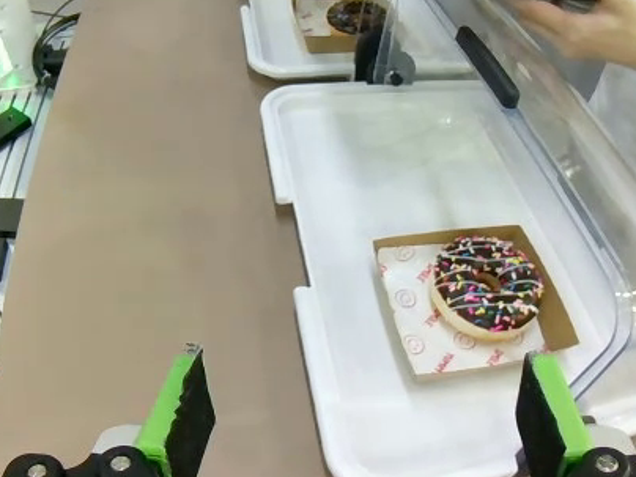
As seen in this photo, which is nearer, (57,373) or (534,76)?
(534,76)

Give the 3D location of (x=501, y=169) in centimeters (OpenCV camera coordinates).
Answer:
(19.5, -7.2, 58.3)

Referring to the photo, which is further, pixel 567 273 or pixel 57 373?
pixel 567 273

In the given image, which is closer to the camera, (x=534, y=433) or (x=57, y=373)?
(x=534, y=433)

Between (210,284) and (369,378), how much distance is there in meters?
0.156

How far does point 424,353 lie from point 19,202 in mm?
575

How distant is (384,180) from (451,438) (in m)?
0.267

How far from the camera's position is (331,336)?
0.444m

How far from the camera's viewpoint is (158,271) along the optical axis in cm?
48.4

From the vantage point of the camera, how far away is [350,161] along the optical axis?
22.78 inches

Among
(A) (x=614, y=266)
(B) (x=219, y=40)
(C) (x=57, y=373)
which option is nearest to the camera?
(A) (x=614, y=266)

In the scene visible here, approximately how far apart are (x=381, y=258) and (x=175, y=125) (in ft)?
0.960

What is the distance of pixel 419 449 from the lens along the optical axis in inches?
15.24

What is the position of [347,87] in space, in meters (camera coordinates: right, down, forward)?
(0.033, -0.172, 0.634)

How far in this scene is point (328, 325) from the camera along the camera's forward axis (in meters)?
0.451

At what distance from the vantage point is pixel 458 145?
0.605 m

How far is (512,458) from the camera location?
1.179 feet

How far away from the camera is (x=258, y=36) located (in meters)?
0.712

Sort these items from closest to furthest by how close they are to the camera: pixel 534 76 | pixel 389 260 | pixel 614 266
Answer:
pixel 614 266, pixel 534 76, pixel 389 260

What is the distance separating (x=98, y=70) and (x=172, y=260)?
0.347 m

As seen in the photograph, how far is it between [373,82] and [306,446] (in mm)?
414

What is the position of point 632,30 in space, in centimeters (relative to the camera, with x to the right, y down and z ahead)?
(26.9, -17.4, 41.4)

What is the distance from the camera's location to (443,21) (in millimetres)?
450
